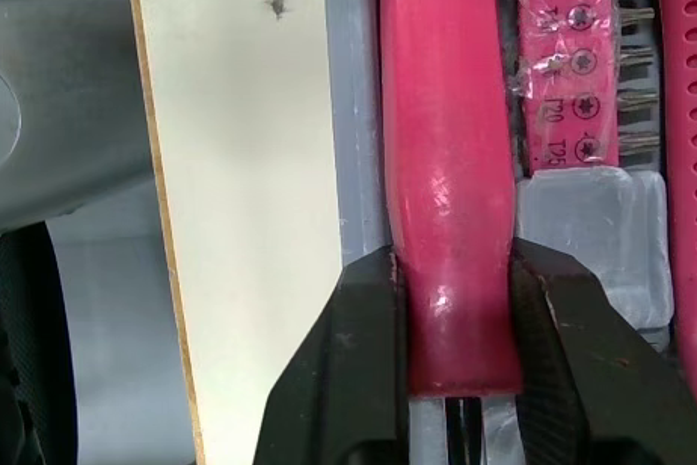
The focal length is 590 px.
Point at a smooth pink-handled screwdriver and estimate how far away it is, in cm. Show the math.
Pixel: (444, 197)
Endpoints: (393, 238), (512, 230)
Size in pixels = √((512 - 393)² + (238 - 230)²) = 119 px
True size ≈ 1.9 cm
Distance from the camera = focal length · true size / size in pixels = 590 · 1.9 / 119 = 9.4 cm
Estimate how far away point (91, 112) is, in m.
0.244
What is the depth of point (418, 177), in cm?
9.0
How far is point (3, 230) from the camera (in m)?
0.242
